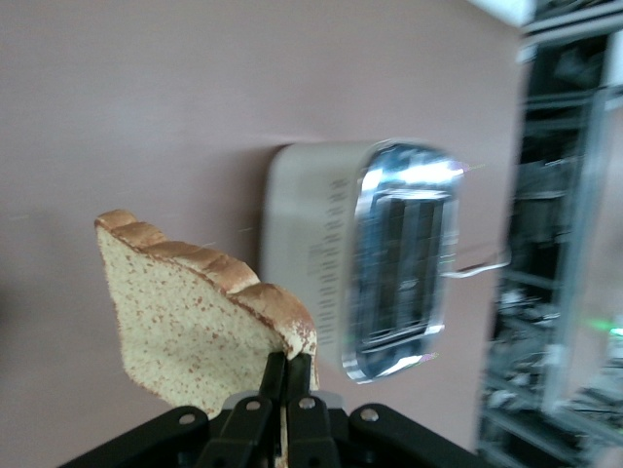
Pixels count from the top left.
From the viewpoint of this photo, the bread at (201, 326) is 174 millimeters away.
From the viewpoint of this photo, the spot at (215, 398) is 183 millimeters away.
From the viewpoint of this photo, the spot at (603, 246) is 1452 millimeters away.
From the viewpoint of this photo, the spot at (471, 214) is 795 millimeters away.
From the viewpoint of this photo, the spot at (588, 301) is 1459 millimeters away.
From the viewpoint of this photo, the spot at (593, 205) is 1310 millimeters away.
